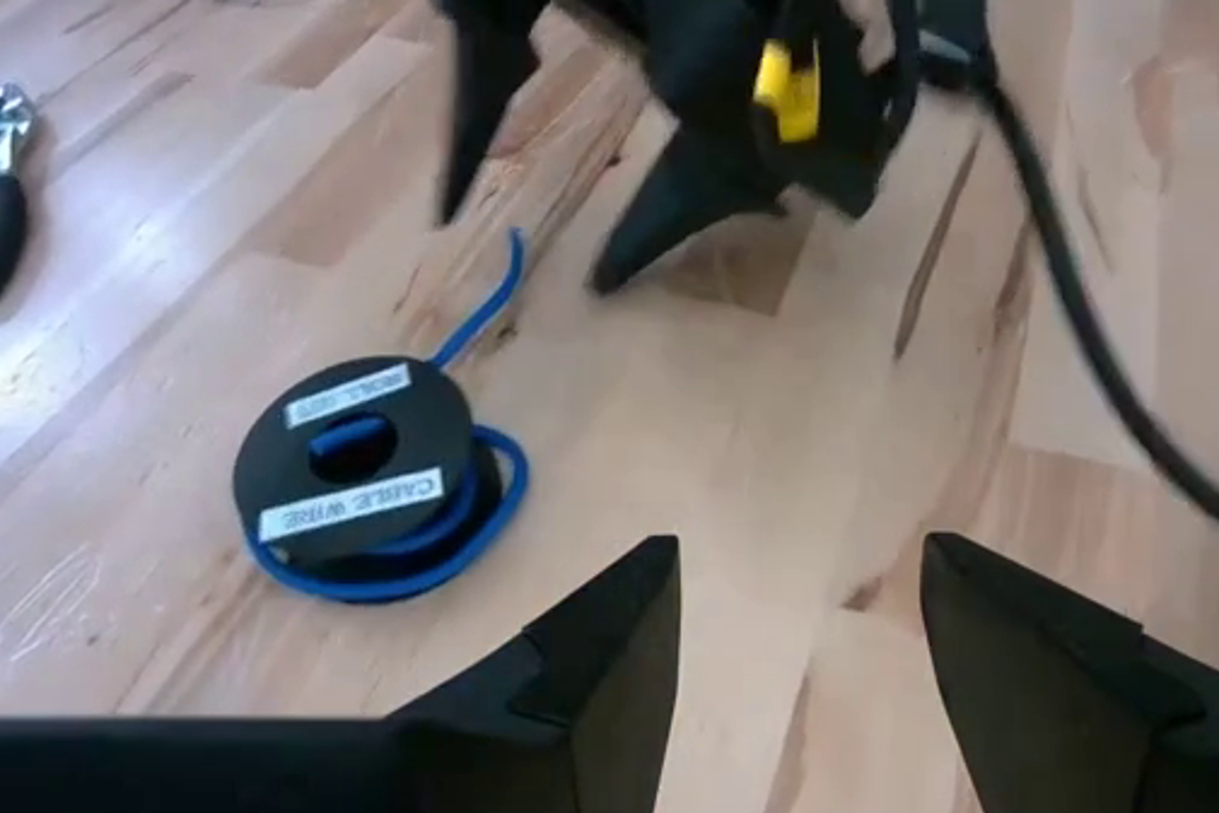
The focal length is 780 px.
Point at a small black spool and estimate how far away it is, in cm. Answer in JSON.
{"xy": [380, 408], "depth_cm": 23.0}
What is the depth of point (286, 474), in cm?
21.7
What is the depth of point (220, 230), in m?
0.33
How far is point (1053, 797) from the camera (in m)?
0.07
